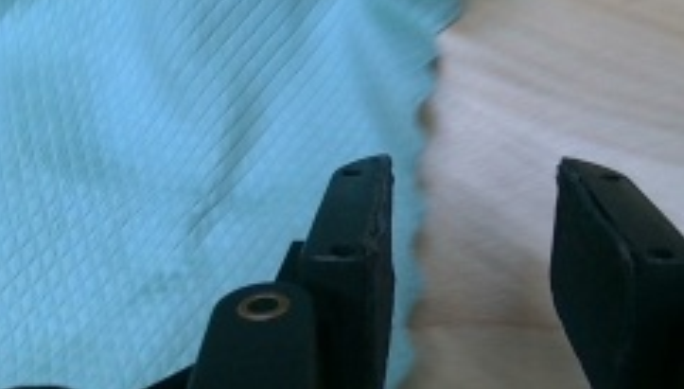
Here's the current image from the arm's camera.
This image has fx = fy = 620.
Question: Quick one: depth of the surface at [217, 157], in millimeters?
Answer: 139

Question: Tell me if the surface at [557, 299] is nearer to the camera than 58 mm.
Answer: No.

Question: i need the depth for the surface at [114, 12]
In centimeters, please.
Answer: 15.2

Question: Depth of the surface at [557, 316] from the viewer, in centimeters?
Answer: 11.6

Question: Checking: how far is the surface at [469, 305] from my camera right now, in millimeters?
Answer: 120

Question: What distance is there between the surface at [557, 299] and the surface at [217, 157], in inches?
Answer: 3.1

